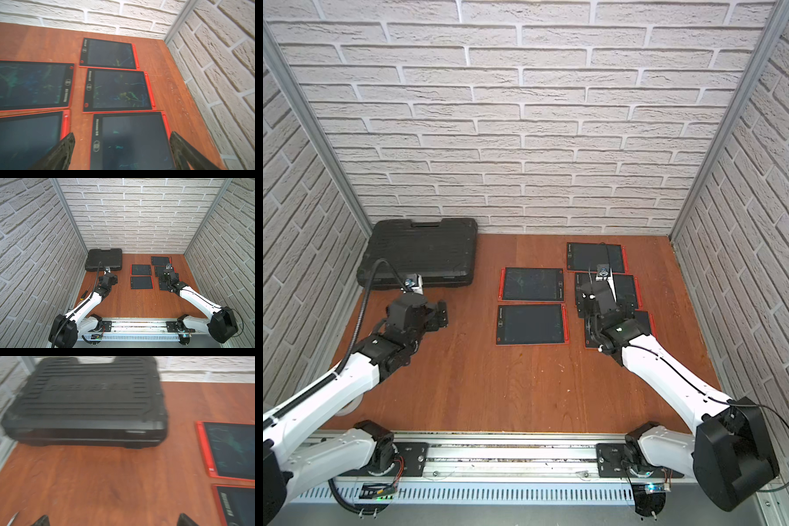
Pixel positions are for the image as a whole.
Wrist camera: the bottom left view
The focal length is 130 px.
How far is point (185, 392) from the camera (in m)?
0.401
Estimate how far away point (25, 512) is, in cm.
25.7
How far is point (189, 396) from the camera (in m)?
0.391
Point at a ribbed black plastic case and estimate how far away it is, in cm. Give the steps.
Position in the image: (85, 402)
Endpoints: (13, 401), (164, 401)
Size in pixels = 164 - 13 = 151 px
Real size: about 35.1 cm
Distance from the camera = focal length * real size / size in pixels = 130 * 35.1 / 151 = 30.2 cm
